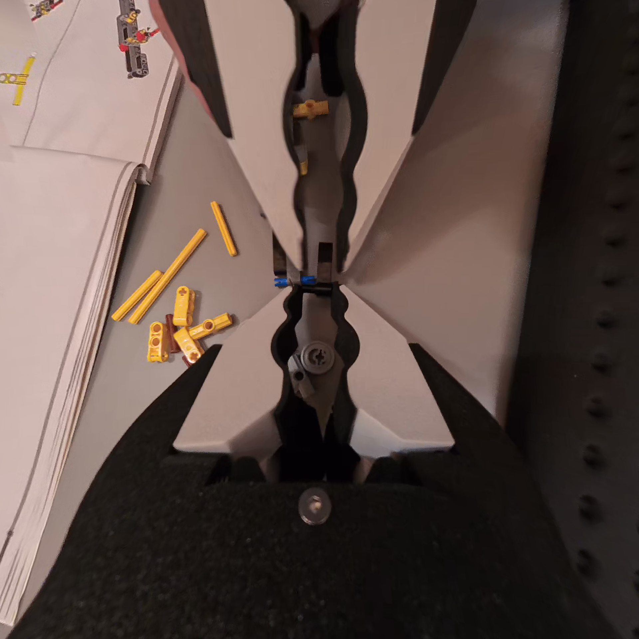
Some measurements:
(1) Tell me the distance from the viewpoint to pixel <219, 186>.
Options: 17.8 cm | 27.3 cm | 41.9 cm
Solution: 17.8 cm
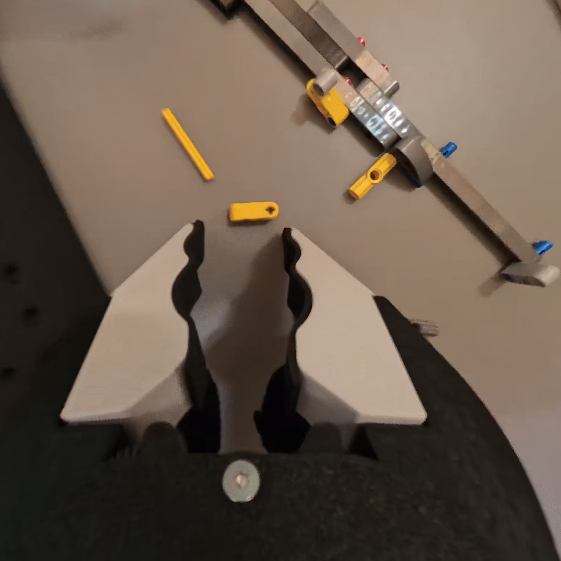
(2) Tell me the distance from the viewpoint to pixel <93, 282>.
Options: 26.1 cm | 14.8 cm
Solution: 14.8 cm
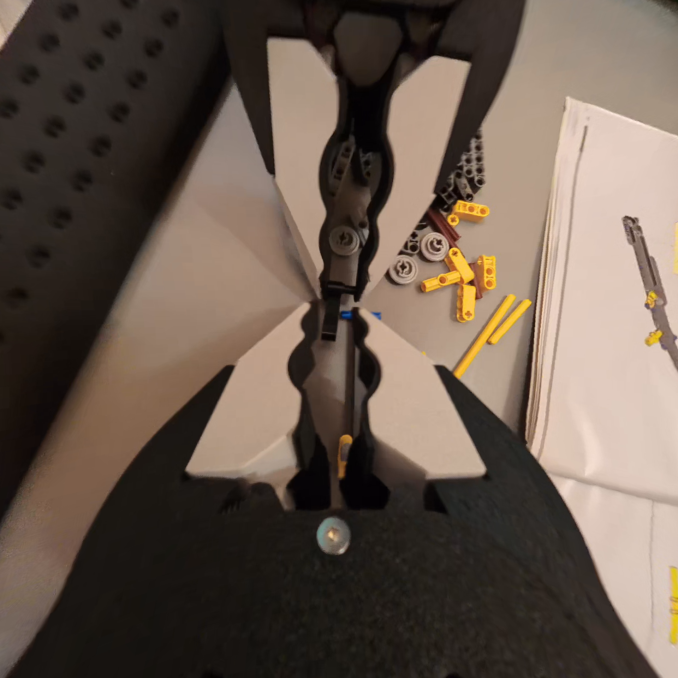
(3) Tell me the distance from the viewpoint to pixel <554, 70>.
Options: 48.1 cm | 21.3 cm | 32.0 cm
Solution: 21.3 cm
